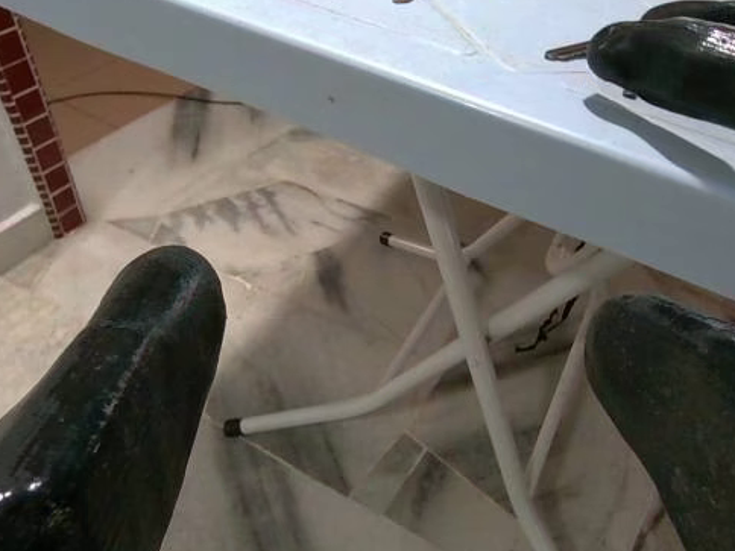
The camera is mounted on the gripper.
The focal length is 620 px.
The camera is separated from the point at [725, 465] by 7.1 centimeters.
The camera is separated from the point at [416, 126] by 24.4 centimeters.
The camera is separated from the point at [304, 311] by 107.4 centimeters.
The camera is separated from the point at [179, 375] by 8.1 centimeters.
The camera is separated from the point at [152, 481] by 7.3 centimeters.
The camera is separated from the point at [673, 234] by 21.3 centimeters.
